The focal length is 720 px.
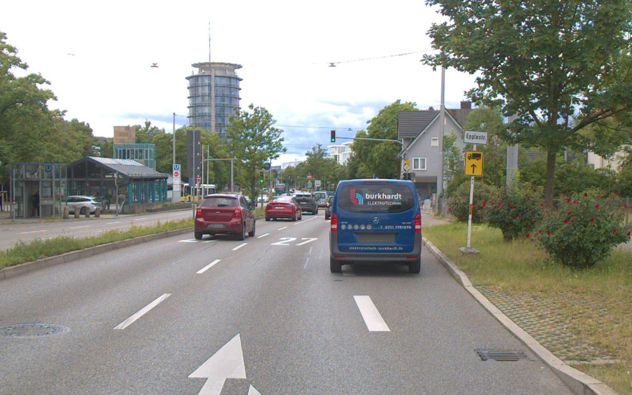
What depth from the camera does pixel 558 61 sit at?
55.8 ft

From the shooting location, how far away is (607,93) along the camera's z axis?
16.3m

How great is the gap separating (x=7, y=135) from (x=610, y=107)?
147 feet

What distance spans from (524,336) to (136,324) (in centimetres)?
445

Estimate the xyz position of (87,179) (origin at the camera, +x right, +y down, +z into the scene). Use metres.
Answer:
(-19.06, -1.45, 61.10)

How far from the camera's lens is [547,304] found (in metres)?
10.1

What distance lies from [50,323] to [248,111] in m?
42.5

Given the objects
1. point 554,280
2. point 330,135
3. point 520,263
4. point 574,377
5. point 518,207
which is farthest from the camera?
point 330,135

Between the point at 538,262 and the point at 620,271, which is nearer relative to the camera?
the point at 620,271

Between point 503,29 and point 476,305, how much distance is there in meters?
7.10

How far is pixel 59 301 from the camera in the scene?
10.4 metres

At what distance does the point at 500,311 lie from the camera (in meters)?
9.60

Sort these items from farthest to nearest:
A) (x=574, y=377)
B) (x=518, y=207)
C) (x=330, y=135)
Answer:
1. (x=330, y=135)
2. (x=518, y=207)
3. (x=574, y=377)

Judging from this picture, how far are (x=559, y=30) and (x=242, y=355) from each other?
12.8 metres

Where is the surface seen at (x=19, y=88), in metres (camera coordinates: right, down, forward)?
(-20.33, -7.08, 50.32)

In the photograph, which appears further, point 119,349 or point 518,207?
point 518,207

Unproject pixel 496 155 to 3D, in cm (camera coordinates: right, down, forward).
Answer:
(1220, -271, 4863)

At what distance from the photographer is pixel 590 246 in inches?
534

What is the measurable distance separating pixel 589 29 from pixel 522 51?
340cm

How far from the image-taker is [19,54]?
44.7 metres

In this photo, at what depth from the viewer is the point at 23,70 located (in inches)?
1917

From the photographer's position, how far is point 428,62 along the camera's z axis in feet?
58.8

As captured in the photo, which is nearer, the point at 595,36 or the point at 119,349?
the point at 119,349
